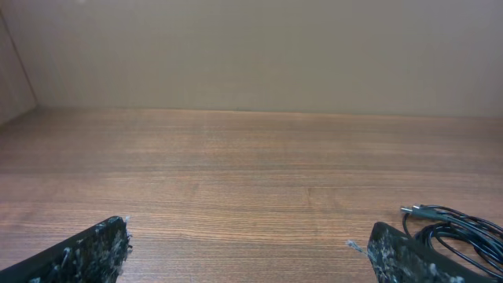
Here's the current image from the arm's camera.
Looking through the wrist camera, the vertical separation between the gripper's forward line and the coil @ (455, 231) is 6.1 in down.
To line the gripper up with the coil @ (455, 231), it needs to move 9.6 in to the right.
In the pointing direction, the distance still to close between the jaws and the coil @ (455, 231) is 6.0 in.
